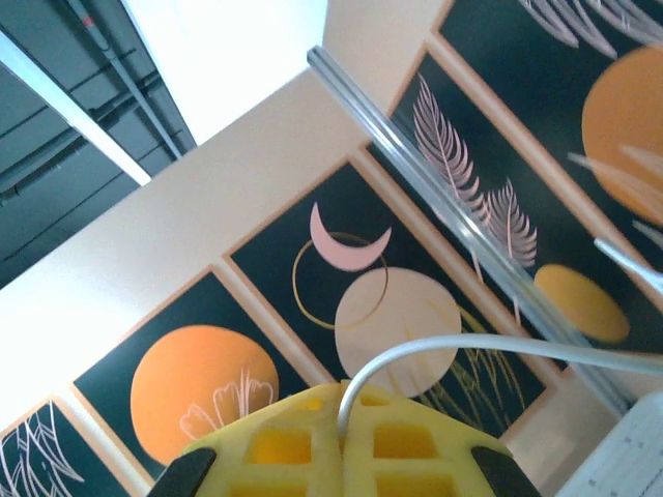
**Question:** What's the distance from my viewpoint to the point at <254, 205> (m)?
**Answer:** 0.797

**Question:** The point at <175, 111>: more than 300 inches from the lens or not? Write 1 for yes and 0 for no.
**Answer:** 0

